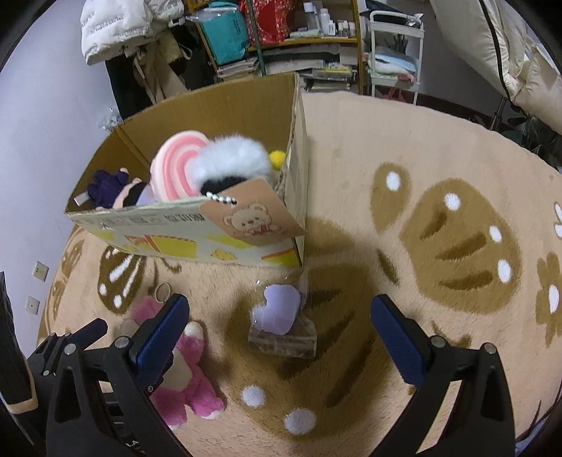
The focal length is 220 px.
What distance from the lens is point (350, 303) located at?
0.552 feet

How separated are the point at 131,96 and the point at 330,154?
1043mm

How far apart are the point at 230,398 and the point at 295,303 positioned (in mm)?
109

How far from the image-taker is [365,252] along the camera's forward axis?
7.27 inches

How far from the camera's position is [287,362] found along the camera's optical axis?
158 millimetres

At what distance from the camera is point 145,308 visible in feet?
0.497

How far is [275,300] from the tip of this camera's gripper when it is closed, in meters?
0.047

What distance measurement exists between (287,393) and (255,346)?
2.01 inches

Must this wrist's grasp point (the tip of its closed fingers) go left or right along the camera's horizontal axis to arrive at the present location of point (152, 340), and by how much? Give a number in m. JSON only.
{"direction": "left", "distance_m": 0.050}

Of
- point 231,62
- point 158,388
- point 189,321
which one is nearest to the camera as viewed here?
point 158,388

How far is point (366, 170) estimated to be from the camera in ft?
0.750

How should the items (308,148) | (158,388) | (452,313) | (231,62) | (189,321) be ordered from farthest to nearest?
(231,62), (308,148), (189,321), (452,313), (158,388)

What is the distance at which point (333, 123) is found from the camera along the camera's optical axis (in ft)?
0.938

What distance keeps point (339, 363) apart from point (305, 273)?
0.274ft

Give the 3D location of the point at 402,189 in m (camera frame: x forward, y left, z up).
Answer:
(0.206, -0.134, 0.048)

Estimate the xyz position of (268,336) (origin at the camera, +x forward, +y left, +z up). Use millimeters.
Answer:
(168, 10, -87)

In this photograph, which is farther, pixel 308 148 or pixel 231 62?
pixel 231 62

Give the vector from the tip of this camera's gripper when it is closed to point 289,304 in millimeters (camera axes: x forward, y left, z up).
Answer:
(39, -7, -21)

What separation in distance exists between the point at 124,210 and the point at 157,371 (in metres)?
0.104

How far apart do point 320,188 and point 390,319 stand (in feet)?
0.562

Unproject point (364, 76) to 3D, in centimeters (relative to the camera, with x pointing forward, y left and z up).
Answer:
(71.4, -37.0, 68.7)

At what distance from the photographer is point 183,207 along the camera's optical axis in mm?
108

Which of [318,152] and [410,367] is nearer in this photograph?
[410,367]

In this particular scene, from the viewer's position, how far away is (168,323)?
80mm

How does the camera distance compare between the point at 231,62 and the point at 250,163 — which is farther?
the point at 231,62

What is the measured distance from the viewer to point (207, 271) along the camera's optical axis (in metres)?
0.209

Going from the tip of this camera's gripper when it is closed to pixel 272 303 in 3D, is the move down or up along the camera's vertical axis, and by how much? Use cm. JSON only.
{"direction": "down", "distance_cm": 2.1}
